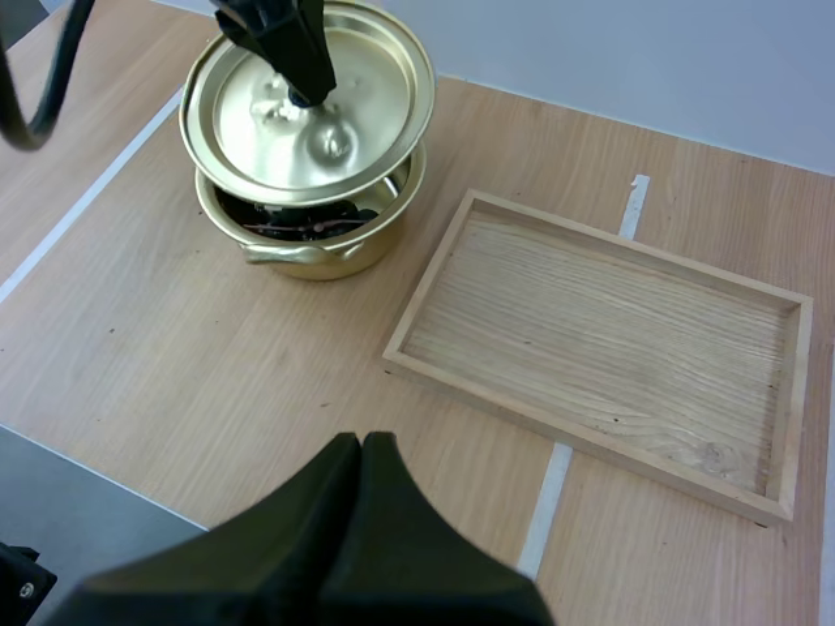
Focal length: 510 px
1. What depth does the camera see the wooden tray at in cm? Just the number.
35.1
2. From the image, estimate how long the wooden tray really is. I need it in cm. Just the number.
26.2
